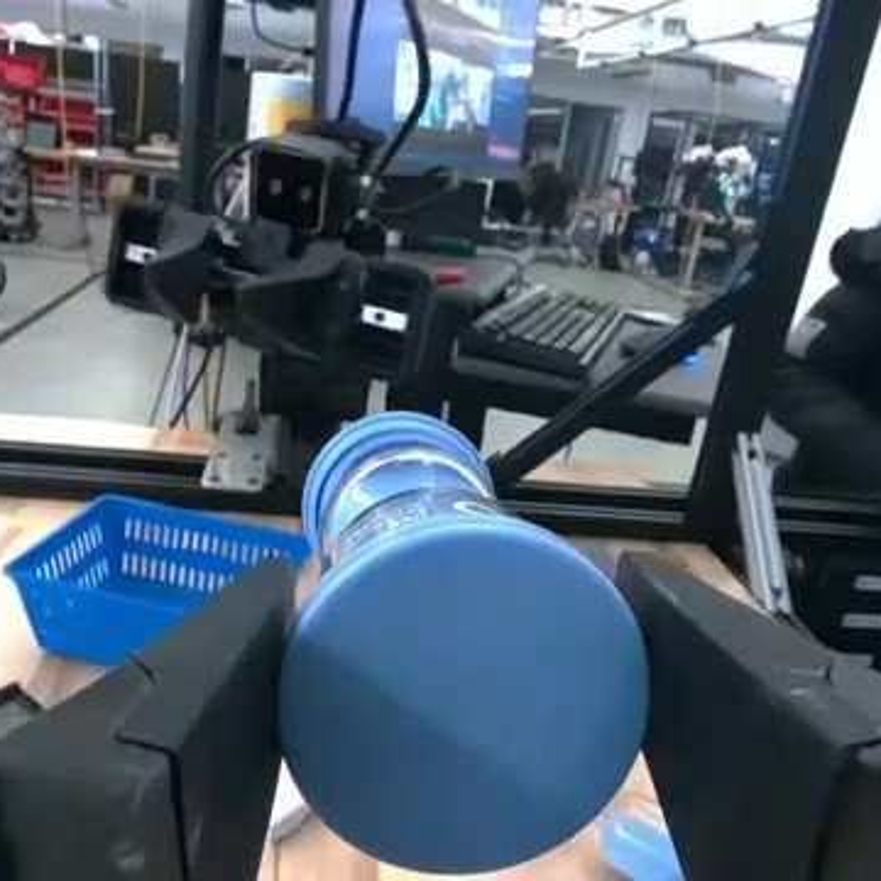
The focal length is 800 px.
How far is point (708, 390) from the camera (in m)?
0.935
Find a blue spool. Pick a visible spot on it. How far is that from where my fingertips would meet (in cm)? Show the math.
Where the fingertips would meet: at (460, 586), depth ≈ 11.0 cm
Blue spool: at (463, 669), depth ≈ 8.9 cm
Forward = object depth - fingertip depth = 8.9 - 11.0 = -2.1 cm
Right of the fingertips ≈ -0.1 cm
Down from the fingertips ≈ 0.6 cm
Straight-line distance = sqrt(forward^2 + right^2 + down^2) = sqrt((-2.1)^2 + (-0.1)^2 + 0.6^2) = 2.2 cm
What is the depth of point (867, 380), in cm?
117.0
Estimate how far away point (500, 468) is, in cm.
67.8
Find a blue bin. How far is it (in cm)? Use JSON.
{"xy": [138, 561], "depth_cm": 53.2}
